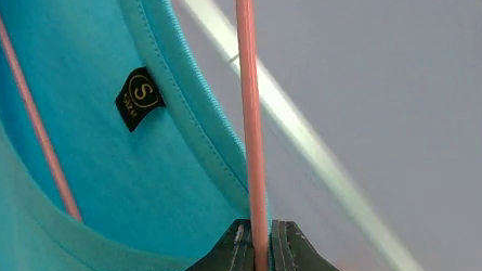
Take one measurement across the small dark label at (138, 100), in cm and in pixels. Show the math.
True size ≈ 1.4 cm
Edge pixels: (124, 83), (148, 112)
Size in pixels = sqrt((148 - 124)^2 + (112 - 83)^2) = 38 px
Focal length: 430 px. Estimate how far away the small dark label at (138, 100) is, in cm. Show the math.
Depth = focal length * true size / size in pixels = 430 * 1.4 / 38 = 15.8 cm
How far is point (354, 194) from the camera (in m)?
0.411
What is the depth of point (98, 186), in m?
0.166
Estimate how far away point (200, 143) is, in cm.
14.2
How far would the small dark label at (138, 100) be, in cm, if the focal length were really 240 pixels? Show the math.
Depth = focal length * true size / size in pixels = 240 * 1.4 / 38 = 8.8 cm
